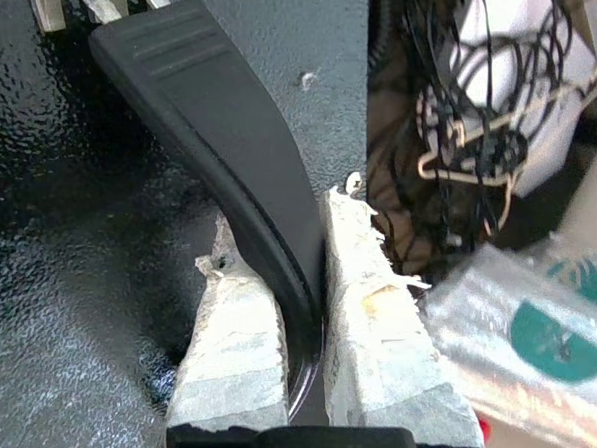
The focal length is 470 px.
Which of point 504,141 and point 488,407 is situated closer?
point 488,407

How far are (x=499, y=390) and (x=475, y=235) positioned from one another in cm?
35.8

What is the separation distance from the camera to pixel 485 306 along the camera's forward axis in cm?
49.9

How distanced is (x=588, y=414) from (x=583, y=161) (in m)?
0.569

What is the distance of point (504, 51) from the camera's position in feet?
2.152

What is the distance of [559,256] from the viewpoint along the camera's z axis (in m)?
0.651

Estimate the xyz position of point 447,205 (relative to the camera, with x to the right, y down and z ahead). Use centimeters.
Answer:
(22.1, -2.7, 72.5)

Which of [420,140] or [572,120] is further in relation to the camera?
[572,120]

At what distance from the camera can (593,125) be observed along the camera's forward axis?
87.7 centimetres

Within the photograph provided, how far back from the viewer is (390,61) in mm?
595

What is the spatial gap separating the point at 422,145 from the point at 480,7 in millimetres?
179

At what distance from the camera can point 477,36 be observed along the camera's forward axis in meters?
0.618

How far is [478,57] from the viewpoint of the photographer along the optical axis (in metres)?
0.632

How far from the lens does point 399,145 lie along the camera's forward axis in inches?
25.48

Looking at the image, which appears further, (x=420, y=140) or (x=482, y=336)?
(x=420, y=140)

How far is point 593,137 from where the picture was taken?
0.878 m

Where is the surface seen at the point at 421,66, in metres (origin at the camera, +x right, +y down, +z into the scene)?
(0.153, -0.198, 0.606)

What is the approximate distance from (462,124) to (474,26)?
12.1cm

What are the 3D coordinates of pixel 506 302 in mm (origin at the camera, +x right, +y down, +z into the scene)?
(212, 81, 498)

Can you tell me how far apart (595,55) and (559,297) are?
0.521 m

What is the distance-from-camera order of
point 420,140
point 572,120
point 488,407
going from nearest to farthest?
point 488,407 → point 420,140 → point 572,120

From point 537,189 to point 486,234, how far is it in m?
0.159

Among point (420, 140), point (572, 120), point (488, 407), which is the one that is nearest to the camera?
point (488, 407)
